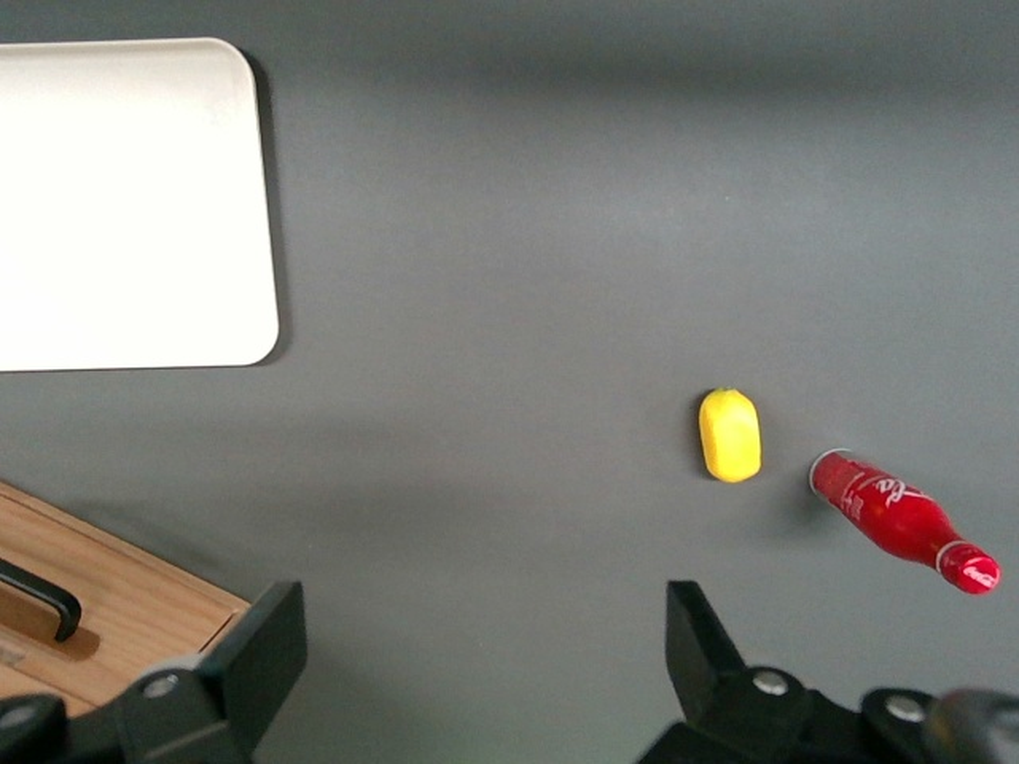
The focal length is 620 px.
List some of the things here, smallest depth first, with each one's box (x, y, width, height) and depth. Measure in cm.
- red bottle: [809, 449, 191, 146], 43.7 cm
- yellow block: [699, 388, 62, 94], 50.0 cm
- white tray: [0, 38, 279, 333], 51.7 cm
- wooden drawer box: [0, 484, 247, 231], 52.7 cm

